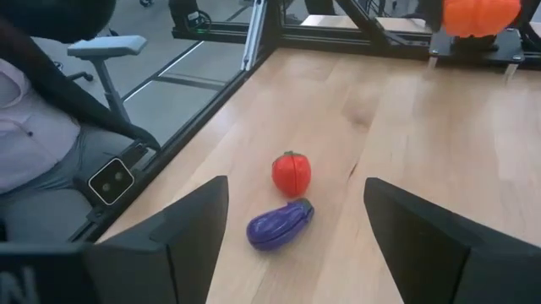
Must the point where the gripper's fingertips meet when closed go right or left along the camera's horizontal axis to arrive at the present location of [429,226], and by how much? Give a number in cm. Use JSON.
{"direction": "right", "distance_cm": 3.1}

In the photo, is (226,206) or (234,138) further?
(234,138)

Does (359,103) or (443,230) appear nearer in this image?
(443,230)

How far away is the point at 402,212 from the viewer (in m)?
0.082

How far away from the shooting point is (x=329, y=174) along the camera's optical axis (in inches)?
12.84

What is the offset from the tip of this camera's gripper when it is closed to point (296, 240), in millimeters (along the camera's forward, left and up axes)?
(162, -16, -69)

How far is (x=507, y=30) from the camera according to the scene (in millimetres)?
443

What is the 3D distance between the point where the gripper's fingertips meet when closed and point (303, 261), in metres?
0.170

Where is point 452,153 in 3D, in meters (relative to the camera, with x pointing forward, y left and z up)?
(0.324, -0.217, -0.003)

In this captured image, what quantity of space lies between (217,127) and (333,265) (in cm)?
25.7

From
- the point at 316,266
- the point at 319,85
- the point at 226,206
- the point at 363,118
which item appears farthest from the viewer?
the point at 319,85

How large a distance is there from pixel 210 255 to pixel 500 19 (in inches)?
10.37

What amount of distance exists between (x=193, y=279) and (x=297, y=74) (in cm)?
46.7

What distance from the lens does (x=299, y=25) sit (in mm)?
601

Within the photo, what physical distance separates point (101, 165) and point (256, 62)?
1.142 feet

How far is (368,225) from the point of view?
0.273 meters

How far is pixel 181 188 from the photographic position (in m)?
0.339

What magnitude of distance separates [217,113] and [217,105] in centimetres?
2.2

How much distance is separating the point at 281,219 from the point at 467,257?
20.3 centimetres

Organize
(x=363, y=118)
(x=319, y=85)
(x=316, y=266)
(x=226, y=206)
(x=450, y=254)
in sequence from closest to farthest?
(x=450, y=254), (x=226, y=206), (x=316, y=266), (x=363, y=118), (x=319, y=85)

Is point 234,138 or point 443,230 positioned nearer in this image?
point 443,230

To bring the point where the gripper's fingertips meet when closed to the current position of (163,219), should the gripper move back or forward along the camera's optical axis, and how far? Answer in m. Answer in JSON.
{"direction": "back", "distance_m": 0.040}

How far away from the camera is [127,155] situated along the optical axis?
332 millimetres

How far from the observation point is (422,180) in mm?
303

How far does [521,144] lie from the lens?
0.321 metres

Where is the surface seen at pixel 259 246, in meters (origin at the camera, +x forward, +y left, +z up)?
(0.246, 0.009, -0.085)

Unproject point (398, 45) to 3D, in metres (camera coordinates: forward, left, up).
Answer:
(0.487, -0.230, 0.188)
